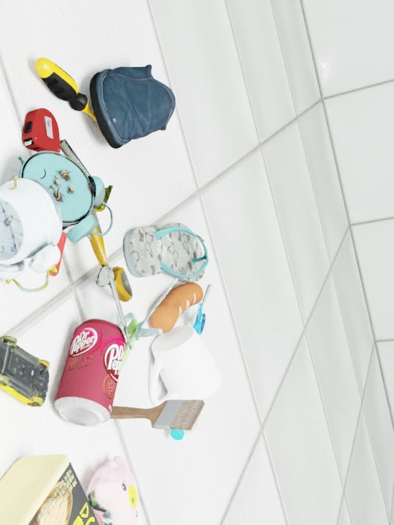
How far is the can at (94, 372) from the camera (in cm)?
76.5
